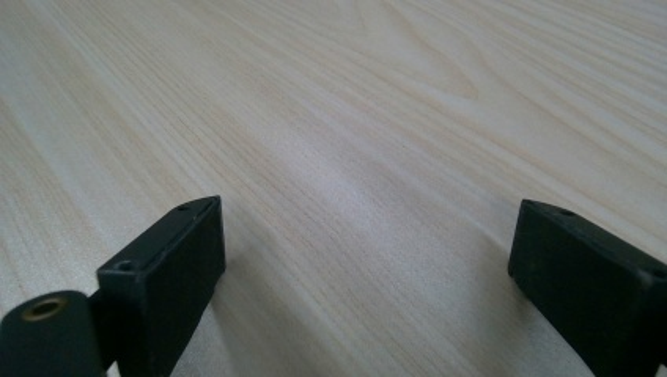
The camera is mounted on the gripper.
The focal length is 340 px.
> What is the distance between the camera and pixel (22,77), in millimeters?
It's about 139 mm away.
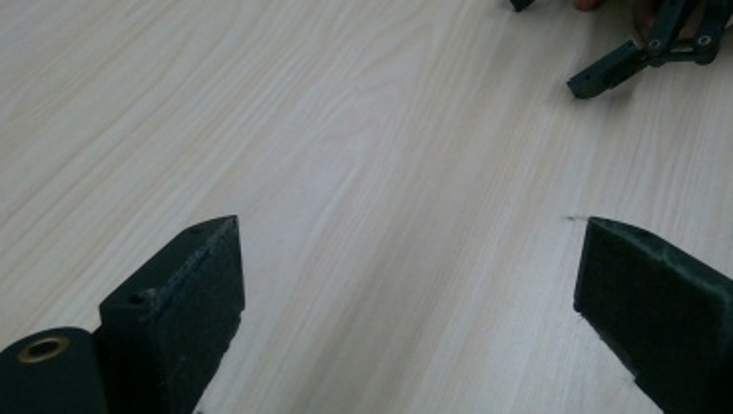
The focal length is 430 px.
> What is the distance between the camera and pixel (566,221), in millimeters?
It's about 236 mm away.
